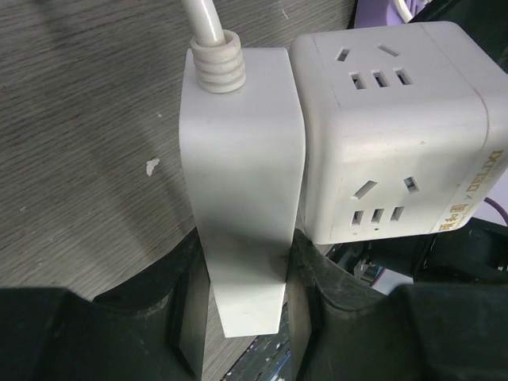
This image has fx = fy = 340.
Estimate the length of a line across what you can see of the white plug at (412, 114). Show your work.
Actual size ≈ 6.9 cm
Edge pixels: (404, 24), (423, 232)
Apparent size = √((423 − 404)² + (232 − 24)²) = 209 px
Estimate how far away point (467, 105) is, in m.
0.09
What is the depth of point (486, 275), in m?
0.32
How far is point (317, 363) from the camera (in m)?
0.07
